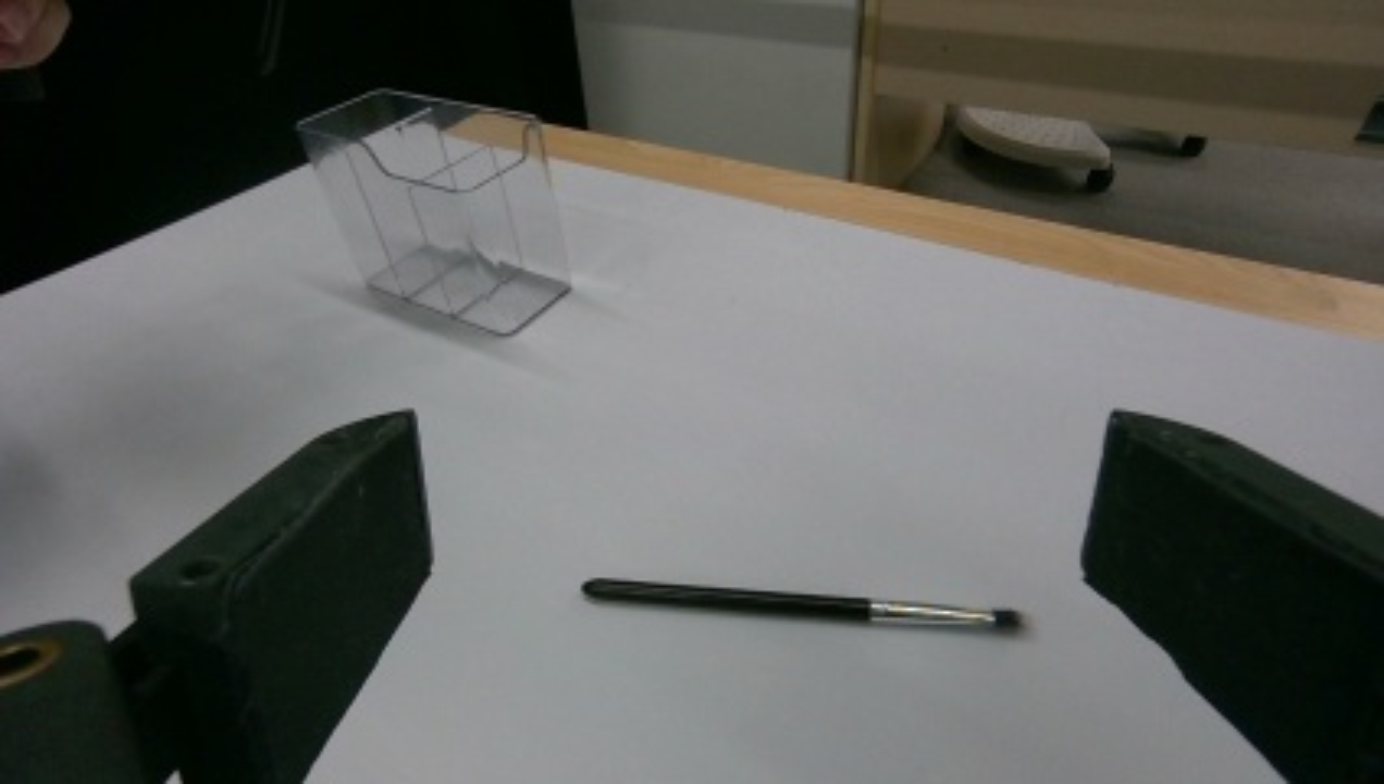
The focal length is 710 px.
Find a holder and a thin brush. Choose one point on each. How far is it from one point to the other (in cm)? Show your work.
Holder: at (435, 207), depth ~ 34.5 cm
Thin brush: at (801, 602), depth ~ 24.7 cm
Offset across the image ~ 23.1 cm
Depth offset = 34.5 - 24.7 = 9.8 cm
Straight-line distance = sqrt(offset across the image**2 + depth offset**2) = sqrt(23.1**2 + 9.8**2) = 25.1 cm
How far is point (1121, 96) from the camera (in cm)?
120.1
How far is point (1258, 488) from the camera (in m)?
0.069
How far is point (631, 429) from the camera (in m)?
0.324
